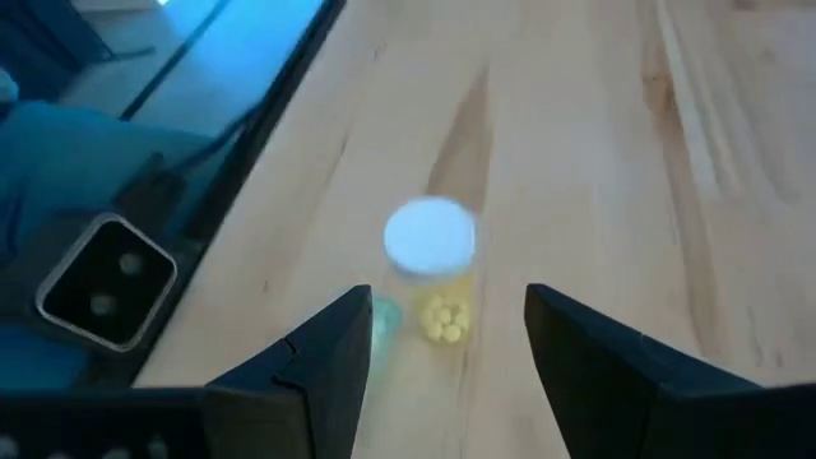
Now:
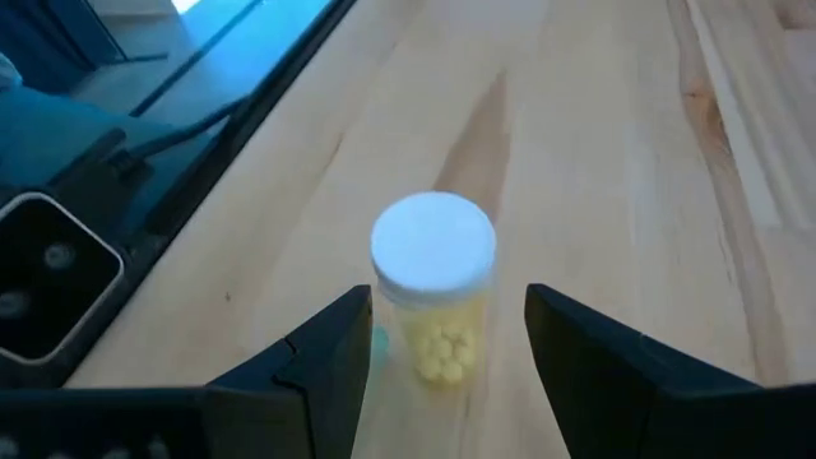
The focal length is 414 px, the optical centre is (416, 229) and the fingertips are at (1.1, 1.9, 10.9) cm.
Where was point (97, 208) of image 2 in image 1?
[150, 222]
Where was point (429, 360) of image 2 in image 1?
[432, 324]
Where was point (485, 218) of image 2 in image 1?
[468, 218]
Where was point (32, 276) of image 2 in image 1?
[111, 281]
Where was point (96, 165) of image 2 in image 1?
[144, 186]
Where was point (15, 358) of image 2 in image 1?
[109, 345]
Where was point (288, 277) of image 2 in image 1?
[312, 266]
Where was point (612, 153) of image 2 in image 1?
[581, 141]
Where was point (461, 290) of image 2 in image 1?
[455, 269]
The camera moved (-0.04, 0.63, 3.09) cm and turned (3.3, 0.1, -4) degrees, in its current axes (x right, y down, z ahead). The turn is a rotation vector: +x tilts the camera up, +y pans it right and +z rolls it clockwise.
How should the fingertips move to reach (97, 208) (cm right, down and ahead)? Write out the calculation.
Match in image 1: (150, 222)
Lens distortion: small
With the camera's turn undone = (150, 222) rotated by (-3.3, -0.1, 4) degrees = (149, 227)
Disparity in x = 149 - 97 = 52 px
Pixels from centre = 149 - 416 = -267 px
Depth = (focal length × move right - pixels from centre × move ahead) / disparity = (414 × (-0.04) - (-267) × 3.09) / 52 = (-16.56 - (-825.03)) / 52 = 808.47 / 52 = 15.5 cm
Right of the camera ≈ -12.1 cm
Down from the camera ≈ -0.8 cm
Offset = (right, down, depth) - fingertips = (-12.1, -0.8, 15.5) - (1.1, 1.9, 10.9) = (-13.2, -2.7, 4.6) cm
Between the fingers? no
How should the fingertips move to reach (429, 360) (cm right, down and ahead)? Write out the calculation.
Match in image 1: (432, 324)
Lens distortion: small
With the camera's turn undone = (432, 324) rotated by (-3.3, -0.1, 4) degrees = (424, 350)
Disparity in y = 350 - 360 = -10 px
Pixels from centre = 350 - 229 = 121 px
Depth = (focal length × move down - pixels from centre × move ahead) / disparity = (414 × 0.63 - 121 × 3.09) / (-10) = (260.82 - 373.89) / (-10) = -113.07 / (-10) = 11.3 cm
Right of the camera = (x - centre x) × depth / focal length = (429 - 416) × 11.3 / 414 = 0.4 cm
Down from the camera = (y - centre y) × depth / focal length = (360 - 229) × 11.3 / 414 = 3.6 cm
Offset = (right, down, depth) - fingertips = (0.4, 3.6, 11.3) - (1.1, 1.9, 10.9) = (-0.7, 1.7, 0.4) cm
Between the fingers? maybe
